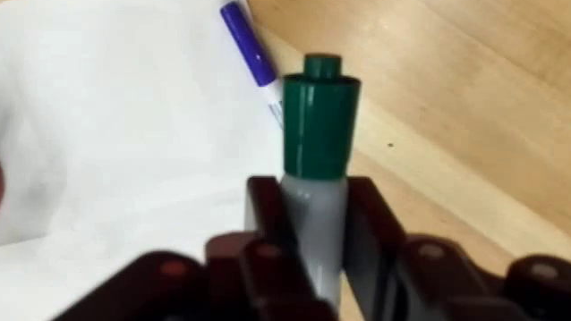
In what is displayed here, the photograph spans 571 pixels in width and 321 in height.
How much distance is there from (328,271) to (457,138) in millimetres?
223

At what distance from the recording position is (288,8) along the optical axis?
0.343 meters

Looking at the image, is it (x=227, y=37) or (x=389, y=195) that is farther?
(x=389, y=195)

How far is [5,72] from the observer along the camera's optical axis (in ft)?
1.193

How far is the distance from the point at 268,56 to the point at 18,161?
6.58 inches

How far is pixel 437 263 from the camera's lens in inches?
5.03

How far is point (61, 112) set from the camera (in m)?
0.371

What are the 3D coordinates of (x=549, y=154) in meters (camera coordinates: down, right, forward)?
(-0.003, 0.137, 0.368)

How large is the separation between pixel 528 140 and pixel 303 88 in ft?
0.789

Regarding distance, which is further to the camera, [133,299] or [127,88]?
[127,88]

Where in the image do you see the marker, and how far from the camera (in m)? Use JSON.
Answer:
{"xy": [319, 156], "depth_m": 0.161}

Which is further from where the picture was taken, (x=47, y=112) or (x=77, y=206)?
(x=77, y=206)

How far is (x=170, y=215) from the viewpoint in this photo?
39.3cm

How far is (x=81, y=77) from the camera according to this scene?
362 mm

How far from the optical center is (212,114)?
36.6 cm

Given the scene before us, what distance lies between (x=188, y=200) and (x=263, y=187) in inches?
9.31

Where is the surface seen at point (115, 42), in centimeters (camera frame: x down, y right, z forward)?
(-6.5, -9.4, 35.2)

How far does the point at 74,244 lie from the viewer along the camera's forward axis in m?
0.407
